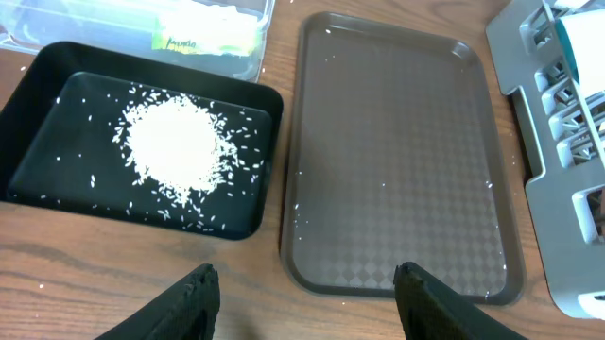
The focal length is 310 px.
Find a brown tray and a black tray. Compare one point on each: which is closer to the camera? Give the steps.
Brown tray: at (397, 142), depth ≈ 42.0 cm
Black tray: at (39, 142), depth ≈ 33.1 cm
Depths: 33.1 < 42.0
Closer: black tray
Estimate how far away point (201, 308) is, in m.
0.085
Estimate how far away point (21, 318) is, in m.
0.275
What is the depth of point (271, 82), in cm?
42.0
